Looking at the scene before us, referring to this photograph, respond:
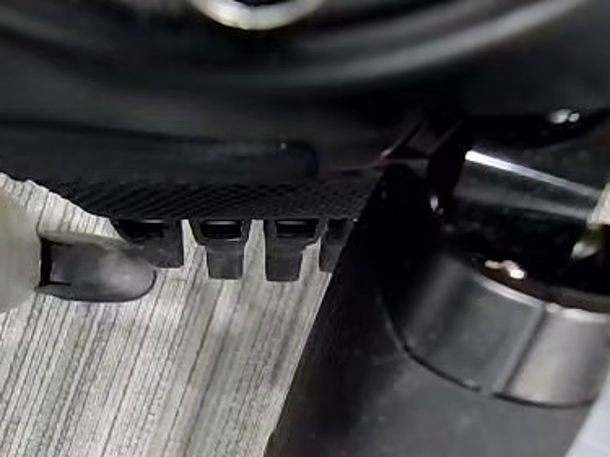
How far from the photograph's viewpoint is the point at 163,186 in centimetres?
9.6

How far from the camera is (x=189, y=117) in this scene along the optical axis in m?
0.062

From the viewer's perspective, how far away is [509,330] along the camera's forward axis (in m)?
0.068

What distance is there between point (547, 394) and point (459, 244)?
0.086 feet

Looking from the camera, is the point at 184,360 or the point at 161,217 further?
the point at 184,360

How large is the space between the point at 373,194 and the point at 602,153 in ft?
0.098

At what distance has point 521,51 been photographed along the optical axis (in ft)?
0.185

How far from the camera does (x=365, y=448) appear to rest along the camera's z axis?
0.081 m

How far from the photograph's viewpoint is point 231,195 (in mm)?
101

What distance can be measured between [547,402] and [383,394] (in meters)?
0.023

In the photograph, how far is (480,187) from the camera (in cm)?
6.9

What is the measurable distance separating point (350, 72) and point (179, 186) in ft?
0.167

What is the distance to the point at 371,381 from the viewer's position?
0.257ft

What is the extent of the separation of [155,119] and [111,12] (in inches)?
0.52

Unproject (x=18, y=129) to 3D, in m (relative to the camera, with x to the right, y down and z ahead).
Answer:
(-0.036, -0.012, 0.062)

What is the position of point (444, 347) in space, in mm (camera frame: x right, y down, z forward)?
(20, 17, 72)

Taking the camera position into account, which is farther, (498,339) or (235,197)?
(235,197)

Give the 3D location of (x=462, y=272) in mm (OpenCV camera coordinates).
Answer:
(21, 6, 67)

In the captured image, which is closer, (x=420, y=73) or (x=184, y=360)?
(x=420, y=73)

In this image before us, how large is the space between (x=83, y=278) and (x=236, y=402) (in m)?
0.221

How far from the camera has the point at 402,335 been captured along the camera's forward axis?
2.91 inches

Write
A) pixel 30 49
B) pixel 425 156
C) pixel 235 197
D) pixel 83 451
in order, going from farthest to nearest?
pixel 83 451 → pixel 235 197 → pixel 425 156 → pixel 30 49

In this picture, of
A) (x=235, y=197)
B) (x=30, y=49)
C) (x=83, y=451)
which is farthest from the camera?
(x=83, y=451)
